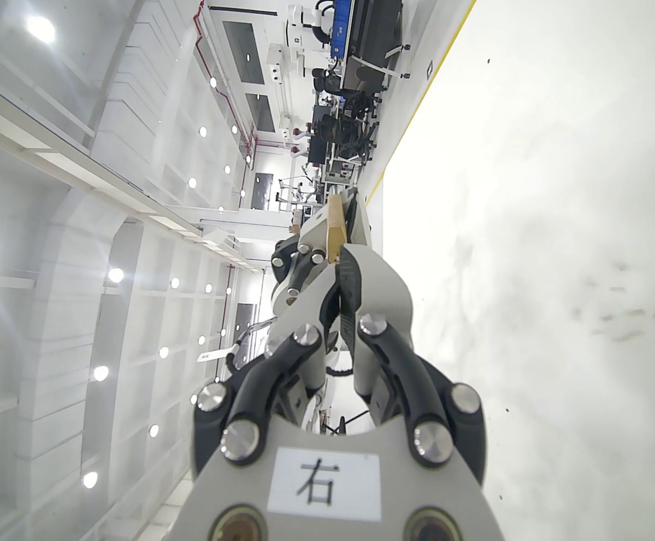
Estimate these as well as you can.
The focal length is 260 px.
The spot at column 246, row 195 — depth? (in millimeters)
approximately 6394 mm
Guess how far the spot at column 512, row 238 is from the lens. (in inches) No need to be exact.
approximately 9 in
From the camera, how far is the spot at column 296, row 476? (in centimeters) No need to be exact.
approximately 6 cm
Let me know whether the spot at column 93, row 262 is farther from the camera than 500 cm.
no
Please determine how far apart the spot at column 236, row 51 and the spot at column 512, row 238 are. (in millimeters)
approximately 6831 mm
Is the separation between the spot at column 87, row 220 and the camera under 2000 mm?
no
